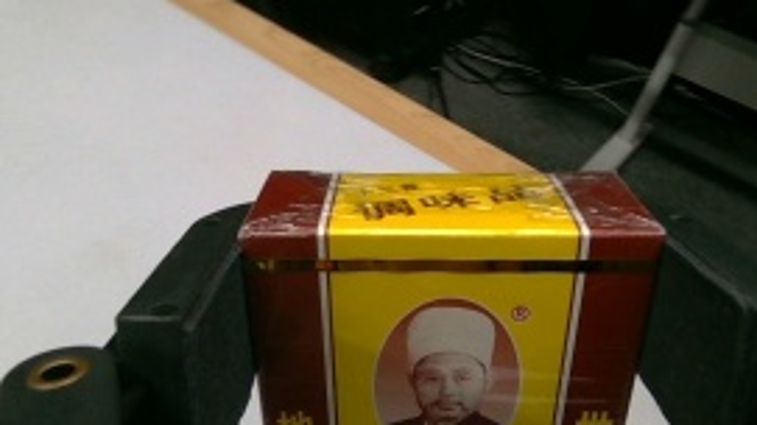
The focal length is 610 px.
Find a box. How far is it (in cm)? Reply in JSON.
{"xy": [451, 286], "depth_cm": 8.5}
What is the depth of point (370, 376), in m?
0.09
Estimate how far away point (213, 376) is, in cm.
7.3
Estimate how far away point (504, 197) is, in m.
0.09
